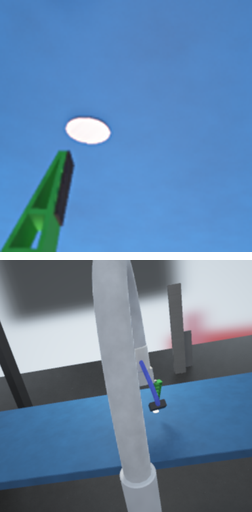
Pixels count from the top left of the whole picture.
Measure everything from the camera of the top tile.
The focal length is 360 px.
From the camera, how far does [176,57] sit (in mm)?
152

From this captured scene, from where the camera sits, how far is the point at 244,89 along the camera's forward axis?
0.164 metres

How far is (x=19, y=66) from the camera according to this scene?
0.546 ft

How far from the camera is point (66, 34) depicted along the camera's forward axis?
5.80 inches

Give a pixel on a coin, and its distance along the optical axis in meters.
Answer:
[87, 129], 0.200 meters

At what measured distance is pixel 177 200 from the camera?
272mm
